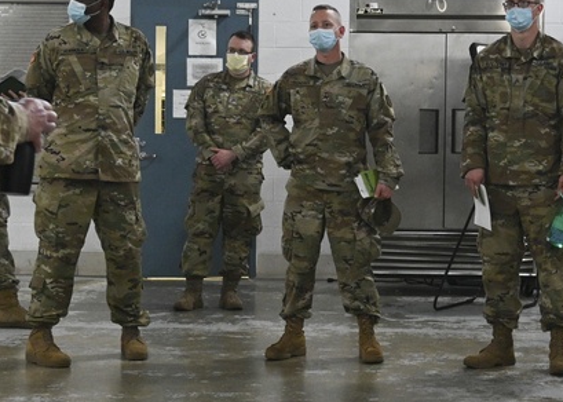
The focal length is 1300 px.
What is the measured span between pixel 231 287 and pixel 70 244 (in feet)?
8.87

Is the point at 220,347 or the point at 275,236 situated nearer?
the point at 220,347

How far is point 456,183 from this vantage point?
31.5ft

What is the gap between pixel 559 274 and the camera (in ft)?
19.2

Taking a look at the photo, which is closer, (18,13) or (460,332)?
(460,332)

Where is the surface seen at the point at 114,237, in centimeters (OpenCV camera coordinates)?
(-76, 17, 588)

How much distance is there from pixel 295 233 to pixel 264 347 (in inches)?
30.5

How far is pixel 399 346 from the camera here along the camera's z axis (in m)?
6.77

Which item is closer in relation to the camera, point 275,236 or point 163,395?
point 163,395

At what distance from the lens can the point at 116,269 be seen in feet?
19.5

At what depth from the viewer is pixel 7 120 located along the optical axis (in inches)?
93.4

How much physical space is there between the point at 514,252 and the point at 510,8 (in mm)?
1097

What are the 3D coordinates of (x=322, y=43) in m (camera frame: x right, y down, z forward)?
(0.20, -0.76, 6.32)

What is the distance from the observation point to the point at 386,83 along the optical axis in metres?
9.59

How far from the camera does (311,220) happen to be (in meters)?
6.16

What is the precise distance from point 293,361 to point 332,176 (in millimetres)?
896

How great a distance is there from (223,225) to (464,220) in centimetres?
189

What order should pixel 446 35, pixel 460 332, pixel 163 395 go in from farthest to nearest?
pixel 446 35 > pixel 460 332 > pixel 163 395

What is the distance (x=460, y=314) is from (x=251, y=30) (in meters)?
3.00

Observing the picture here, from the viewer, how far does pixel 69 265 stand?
5.89 m

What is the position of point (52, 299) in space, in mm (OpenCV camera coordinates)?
(-1035, 446, 5846)

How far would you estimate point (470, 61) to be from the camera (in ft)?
31.6

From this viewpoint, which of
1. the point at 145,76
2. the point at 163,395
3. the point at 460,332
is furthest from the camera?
the point at 460,332
